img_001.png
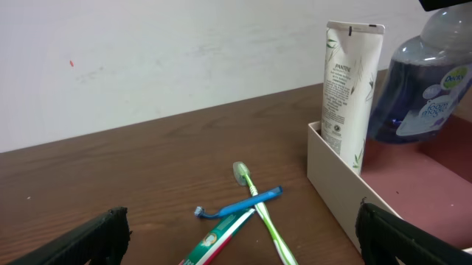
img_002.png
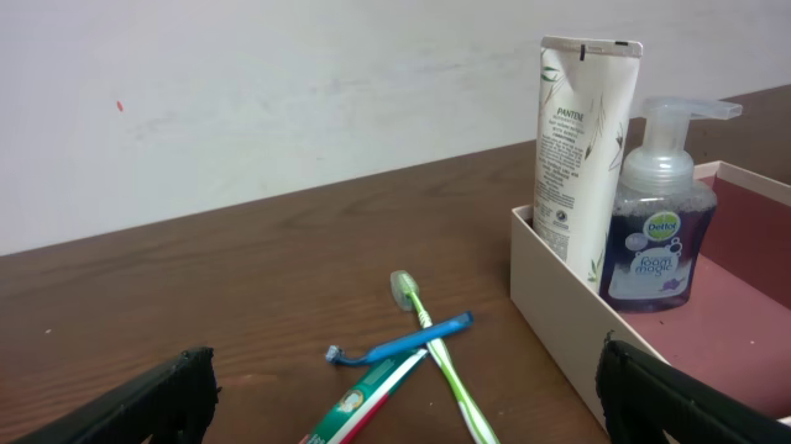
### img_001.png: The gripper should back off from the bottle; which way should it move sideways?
Left

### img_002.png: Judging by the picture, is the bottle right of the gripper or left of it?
Right

